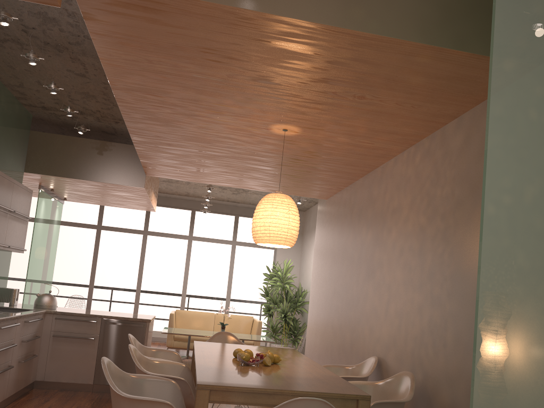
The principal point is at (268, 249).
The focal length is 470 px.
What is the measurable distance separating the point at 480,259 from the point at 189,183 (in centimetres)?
853

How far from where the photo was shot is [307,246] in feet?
35.0

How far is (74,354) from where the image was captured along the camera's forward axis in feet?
18.0

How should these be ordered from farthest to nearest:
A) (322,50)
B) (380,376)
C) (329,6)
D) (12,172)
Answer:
(12,172)
(380,376)
(322,50)
(329,6)

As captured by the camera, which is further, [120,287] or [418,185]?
[120,287]

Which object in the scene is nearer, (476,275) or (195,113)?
(476,275)

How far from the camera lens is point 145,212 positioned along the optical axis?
10.7m

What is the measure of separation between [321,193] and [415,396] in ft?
11.2

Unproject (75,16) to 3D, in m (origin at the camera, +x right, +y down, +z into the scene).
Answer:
(-1.54, -1.87, 3.75)

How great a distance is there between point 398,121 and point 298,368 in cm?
207

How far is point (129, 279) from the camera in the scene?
1058cm

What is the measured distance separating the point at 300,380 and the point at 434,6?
236 centimetres

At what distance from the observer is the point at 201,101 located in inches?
145

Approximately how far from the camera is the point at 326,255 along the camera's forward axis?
257 inches

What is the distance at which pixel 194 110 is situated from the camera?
3892mm

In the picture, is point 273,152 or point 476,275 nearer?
point 476,275

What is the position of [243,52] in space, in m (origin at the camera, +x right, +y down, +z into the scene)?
(-0.16, -1.20, 2.87)

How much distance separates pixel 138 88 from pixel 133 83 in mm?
99

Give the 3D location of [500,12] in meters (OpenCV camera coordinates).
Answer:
(0.72, -0.73, 1.45)

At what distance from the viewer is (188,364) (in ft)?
26.6

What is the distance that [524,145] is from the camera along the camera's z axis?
143 centimetres

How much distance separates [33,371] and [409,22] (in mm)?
5082

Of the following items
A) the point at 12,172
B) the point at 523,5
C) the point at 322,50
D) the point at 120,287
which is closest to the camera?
the point at 523,5
